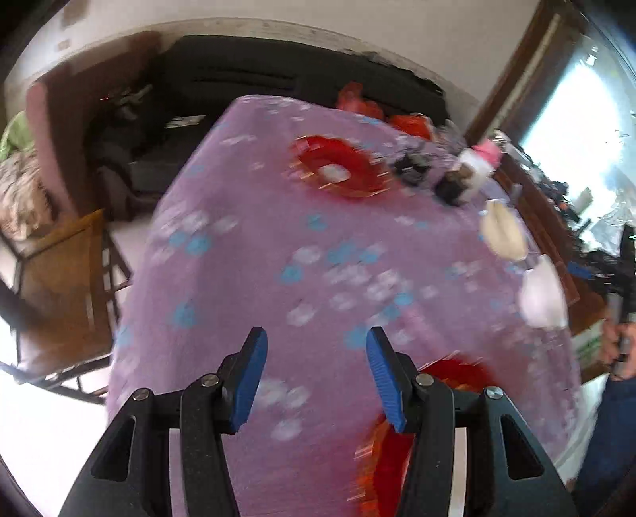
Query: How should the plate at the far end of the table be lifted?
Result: Gently by its rim, kept level.
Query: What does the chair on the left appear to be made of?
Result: The chair appears to be made of brown wood.
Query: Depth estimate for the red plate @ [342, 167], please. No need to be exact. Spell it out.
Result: forty centimetres
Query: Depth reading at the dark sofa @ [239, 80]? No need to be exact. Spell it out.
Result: one hundred centimetres
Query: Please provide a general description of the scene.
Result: A table covered with a floral cloth stands in a room, with plates and several other items placed upon it. A sofa is positioned behind the table, and a chair stands to the left. Black gripper jaws with blue tips are visible in the foreground, and a person's hand holds a dark device at the right edge.
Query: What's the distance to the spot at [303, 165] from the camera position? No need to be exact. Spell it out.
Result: thirty-five centimetres
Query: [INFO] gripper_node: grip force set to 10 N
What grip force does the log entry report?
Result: 10 N
